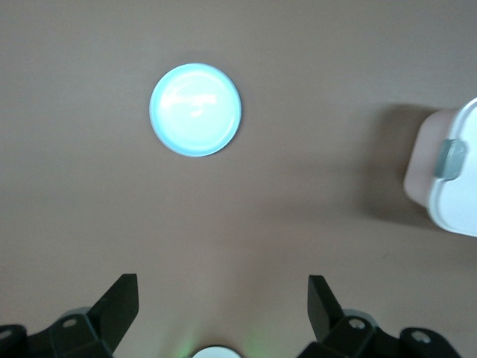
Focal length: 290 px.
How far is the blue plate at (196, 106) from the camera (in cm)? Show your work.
Actual span: about 18.4 cm
Opposite edges: (195, 63), (195, 156)
Apparent span = 156 - 63 = 93 px
Distance from the camera = focal length * actual span / apparent span = 290 * 18.4 / 93 = 57.4 cm
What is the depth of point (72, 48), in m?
0.581
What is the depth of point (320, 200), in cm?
63.8
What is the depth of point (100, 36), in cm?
57.6
